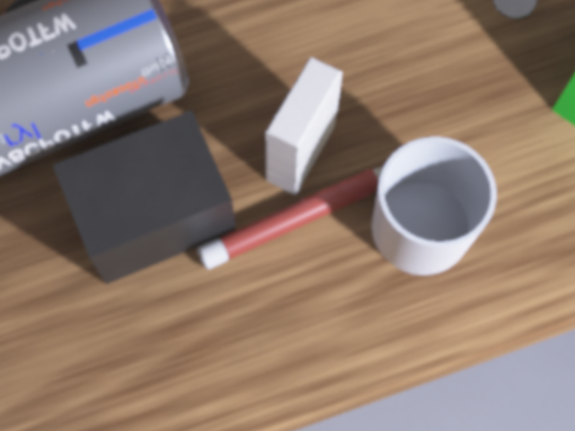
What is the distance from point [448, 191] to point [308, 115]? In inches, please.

4 inches

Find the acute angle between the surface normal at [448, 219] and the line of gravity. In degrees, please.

0 deg

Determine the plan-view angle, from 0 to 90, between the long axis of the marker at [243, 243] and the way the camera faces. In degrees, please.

62 deg

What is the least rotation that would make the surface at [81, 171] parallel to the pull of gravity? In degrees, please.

90 deg

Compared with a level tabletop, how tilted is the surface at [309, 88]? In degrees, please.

0 deg

